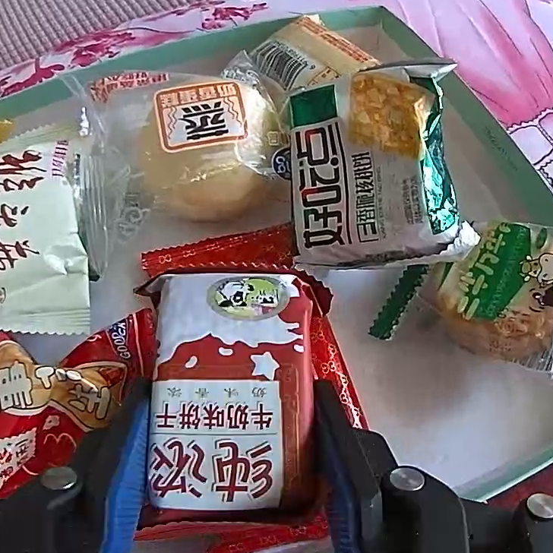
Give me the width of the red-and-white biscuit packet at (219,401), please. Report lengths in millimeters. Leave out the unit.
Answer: 38
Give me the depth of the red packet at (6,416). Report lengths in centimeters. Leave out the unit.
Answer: 11.2
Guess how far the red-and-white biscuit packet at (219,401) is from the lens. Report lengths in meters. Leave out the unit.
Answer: 0.106
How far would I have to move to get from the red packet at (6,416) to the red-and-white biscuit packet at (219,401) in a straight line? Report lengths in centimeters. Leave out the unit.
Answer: 5.9
